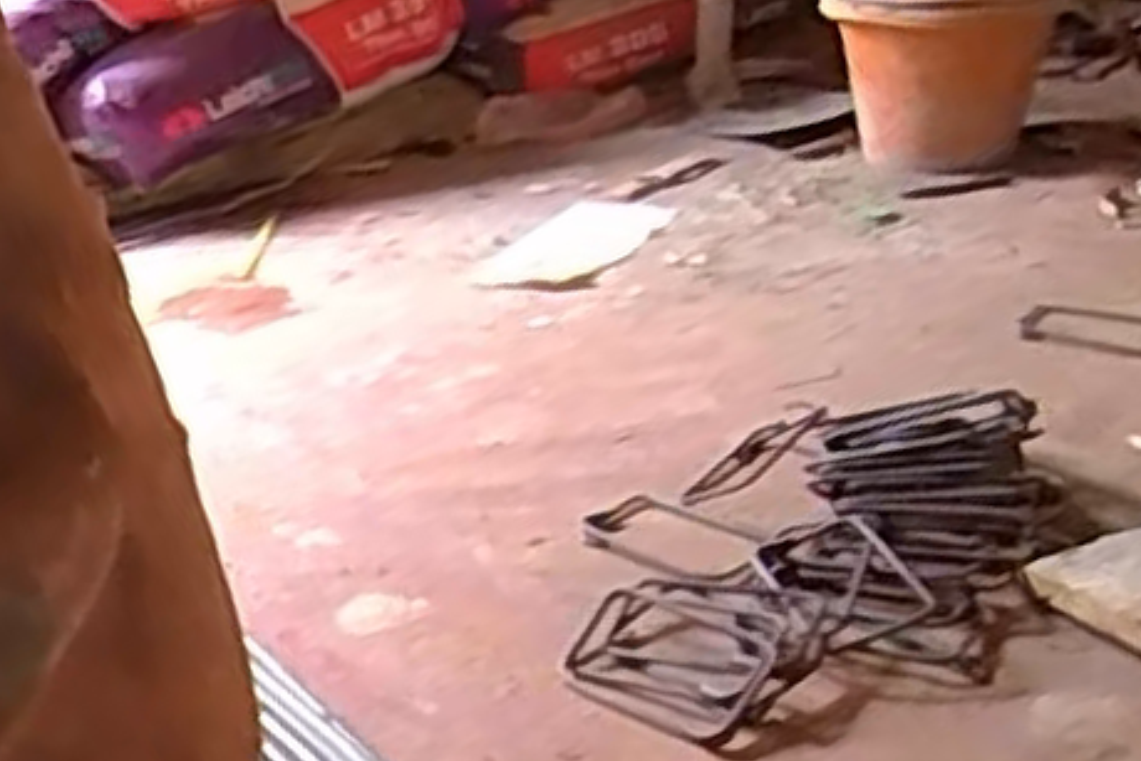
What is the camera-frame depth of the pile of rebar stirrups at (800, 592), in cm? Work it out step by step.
Opposite edges: (570, 643), (1060, 506)
True size across the view ≈ 31.0 cm
Apparent size = √((1060 − 570)² + (643 − 506)²) = 509 px
Focal length ≈ 1620 px
Distance = focal length × true size ÷ apparent size = 1620 × 31.0 ÷ 509 = 98.7 cm
